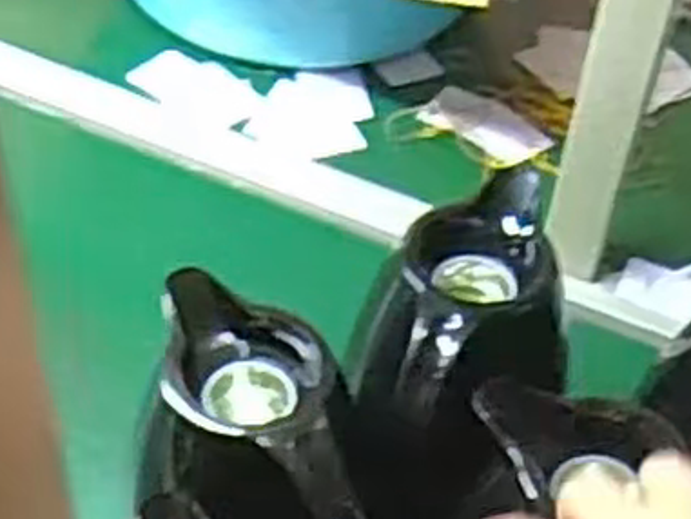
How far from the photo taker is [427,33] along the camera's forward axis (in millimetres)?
1076

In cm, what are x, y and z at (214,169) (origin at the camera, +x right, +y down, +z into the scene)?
(-9.8, -6.6, 96.3)

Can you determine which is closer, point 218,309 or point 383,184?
point 218,309

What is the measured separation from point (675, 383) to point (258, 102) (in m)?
0.480

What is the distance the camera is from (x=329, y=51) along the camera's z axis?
1057mm

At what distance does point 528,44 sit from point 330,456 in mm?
622

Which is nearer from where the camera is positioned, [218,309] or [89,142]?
[218,309]

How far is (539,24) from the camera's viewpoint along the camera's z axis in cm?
109.1

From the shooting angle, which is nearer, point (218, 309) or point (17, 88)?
point (218, 309)

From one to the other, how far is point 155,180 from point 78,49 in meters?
0.175

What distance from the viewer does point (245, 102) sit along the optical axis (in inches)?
39.87

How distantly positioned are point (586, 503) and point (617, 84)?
0.410 metres

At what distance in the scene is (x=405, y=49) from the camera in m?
1.077

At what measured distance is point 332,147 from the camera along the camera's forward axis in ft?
3.229

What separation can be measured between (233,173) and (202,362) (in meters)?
0.383

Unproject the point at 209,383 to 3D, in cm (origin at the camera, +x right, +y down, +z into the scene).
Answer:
(-6.3, 5.7, 58.3)

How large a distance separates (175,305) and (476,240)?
166 mm

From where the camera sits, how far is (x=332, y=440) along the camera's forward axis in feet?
1.815

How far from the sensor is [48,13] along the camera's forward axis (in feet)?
3.592

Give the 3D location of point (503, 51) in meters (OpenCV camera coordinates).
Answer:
(0.132, -0.173, 1.083)

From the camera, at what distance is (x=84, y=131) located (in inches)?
38.41
